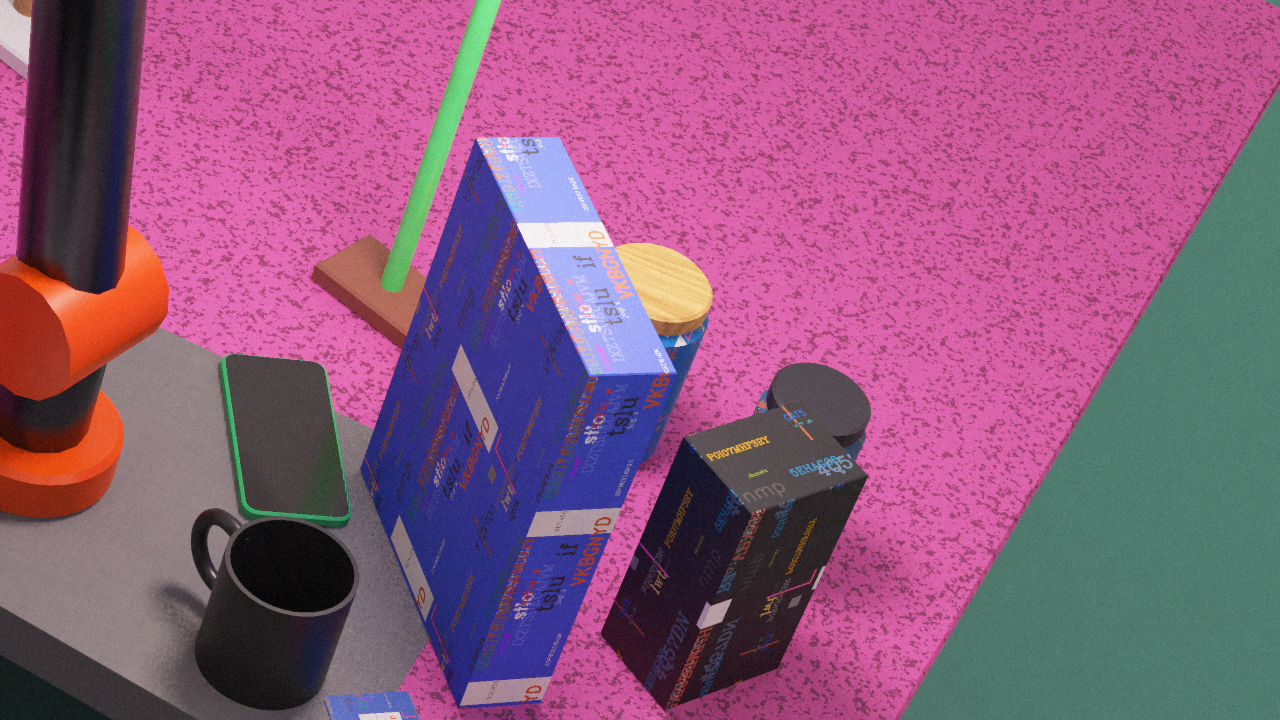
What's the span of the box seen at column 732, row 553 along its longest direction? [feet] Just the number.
0.7
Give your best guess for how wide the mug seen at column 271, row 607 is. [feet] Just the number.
0.3
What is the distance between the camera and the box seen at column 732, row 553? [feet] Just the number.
7.0
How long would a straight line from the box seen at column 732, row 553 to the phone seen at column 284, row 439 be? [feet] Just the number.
1.0
